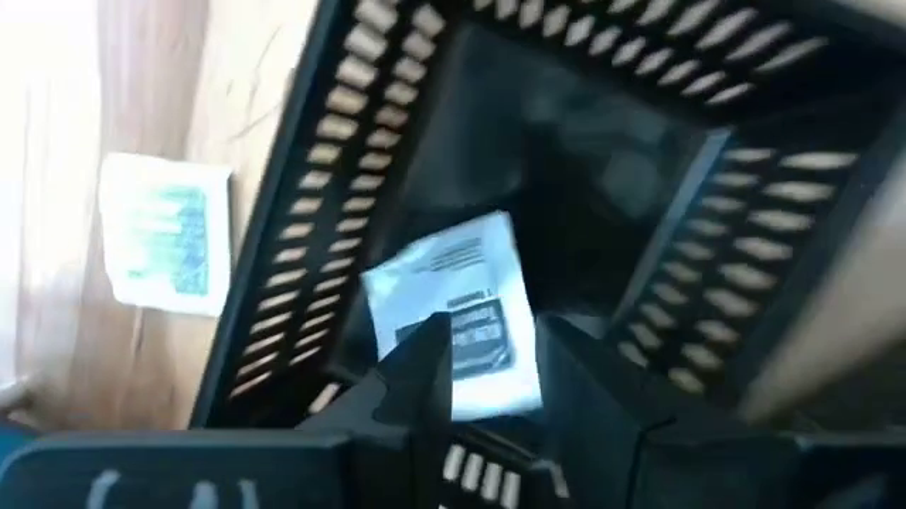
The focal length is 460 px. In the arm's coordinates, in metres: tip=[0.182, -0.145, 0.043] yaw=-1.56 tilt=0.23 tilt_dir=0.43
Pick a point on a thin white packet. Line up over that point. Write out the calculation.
Thin white packet: pixel (455, 273)
Where the gripper would land: (499, 301)
Error right in the image ~ -0.014 m
Error up in the image ~ 0.008 m
Image right, in the arm's axes = (cos(yaw), sin(yaw)) = (cos(-1.56), sin(-1.56)) = (0.011, -1.000)
Image up, in the arm's axes = (-sin(yaw), cos(yaw)) = (1.000, 0.011)
Move = error right * image right + error up * image up = -0.014 * (0.011, -1.000) + 0.008 * (1.000, 0.011) = (0.008, 0.014) m
Goal = tip + move = (0.182, -0.145) + (0.008, 0.014) = (0.190, -0.131) m
Length of the move = sqrt(0.008**2 + 0.014**2) = 0.016 m
Lined up to begin with (within 0.02 m)? 0.016 < 0.02, so yes
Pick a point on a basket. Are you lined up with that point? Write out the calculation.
Basket: pixel (674, 127)
Where the gripper would land: (499, 301)
Error right in the image ~ 0.053 m
Error up in the image ~ 0.053 m
Image right, in the arm's axes = (cos(yaw), sin(yaw)) = (cos(-1.56), sin(-1.56)) = (0.011, -1.000)
Image up, in the arm's axes = (-sin(yaw), cos(yaw)) = (1.000, 0.011)
Move = error right * image right + error up * image up = 0.053 * (0.011, -1.000) + 0.053 * (1.000, 0.011) = (0.054, -0.052) m
Goal = tip + move = (0.182, -0.145) + (0.054, -0.052) = (0.236, -0.197) m
Length of the move = sqrt(0.054**2 + (-0.052)**2) = 0.075 m
Lined up (within 0.02 m)? 0.075 >= 0.02, so no
